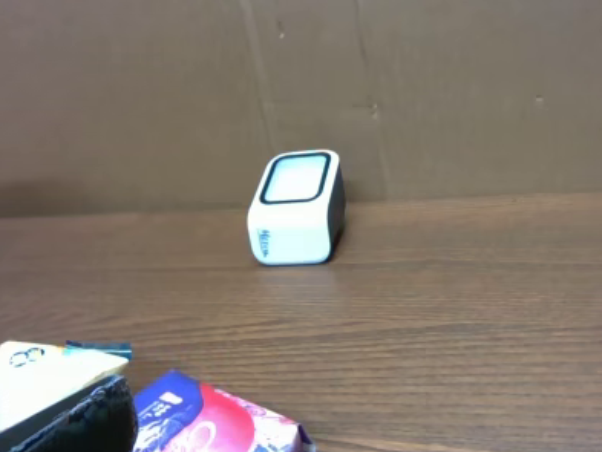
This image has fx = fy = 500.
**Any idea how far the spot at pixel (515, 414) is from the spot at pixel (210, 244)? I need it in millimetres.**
432 mm.

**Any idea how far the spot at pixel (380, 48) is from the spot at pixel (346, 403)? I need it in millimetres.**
403 mm.

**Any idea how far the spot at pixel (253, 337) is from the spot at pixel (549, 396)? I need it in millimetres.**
243 mm.

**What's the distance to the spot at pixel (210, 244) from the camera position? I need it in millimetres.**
642 mm.

